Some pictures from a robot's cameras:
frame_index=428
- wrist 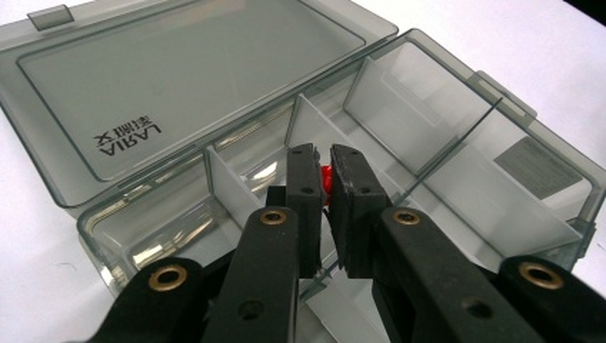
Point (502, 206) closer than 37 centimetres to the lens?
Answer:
yes
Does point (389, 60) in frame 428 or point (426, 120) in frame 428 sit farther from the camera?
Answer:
point (389, 60) in frame 428
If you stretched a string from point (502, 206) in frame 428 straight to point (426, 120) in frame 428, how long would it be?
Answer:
around 5.6 centimetres
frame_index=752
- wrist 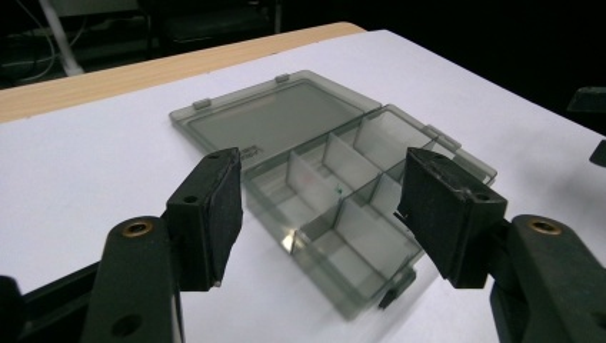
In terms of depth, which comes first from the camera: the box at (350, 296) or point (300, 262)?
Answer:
the box at (350, 296)
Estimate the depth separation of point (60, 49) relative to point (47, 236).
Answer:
around 105.0 centimetres
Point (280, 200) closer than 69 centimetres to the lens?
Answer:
yes
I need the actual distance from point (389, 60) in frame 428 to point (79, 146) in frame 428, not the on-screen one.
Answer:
around 17.2 centimetres
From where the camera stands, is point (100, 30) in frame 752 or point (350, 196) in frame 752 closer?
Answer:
point (350, 196) in frame 752
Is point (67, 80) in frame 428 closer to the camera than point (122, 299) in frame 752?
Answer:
no
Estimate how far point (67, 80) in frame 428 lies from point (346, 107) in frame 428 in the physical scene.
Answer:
around 15.4 centimetres
